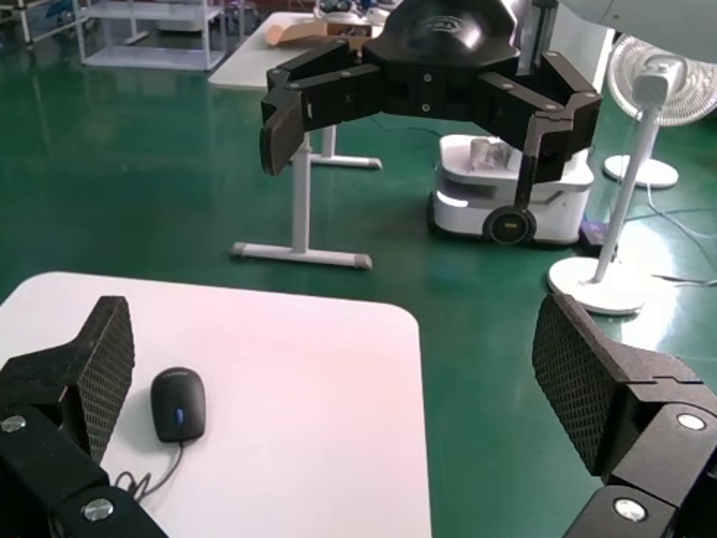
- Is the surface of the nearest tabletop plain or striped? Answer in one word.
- Plain
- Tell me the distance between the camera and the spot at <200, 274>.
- 7.5 feet
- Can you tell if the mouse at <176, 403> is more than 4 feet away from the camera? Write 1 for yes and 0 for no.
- 0
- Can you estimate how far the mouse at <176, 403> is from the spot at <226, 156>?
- 8.7 feet
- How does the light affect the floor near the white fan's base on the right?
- It makes a bright, glossy reflection.
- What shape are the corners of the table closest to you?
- The corners of the nearest table are rounded.
